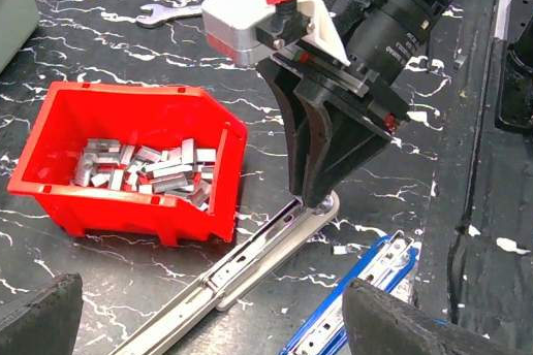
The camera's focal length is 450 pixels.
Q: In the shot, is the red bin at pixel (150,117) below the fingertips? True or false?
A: false
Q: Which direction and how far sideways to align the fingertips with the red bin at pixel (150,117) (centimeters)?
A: left 6.1 centimeters
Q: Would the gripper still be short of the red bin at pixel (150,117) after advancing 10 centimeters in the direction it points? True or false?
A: true
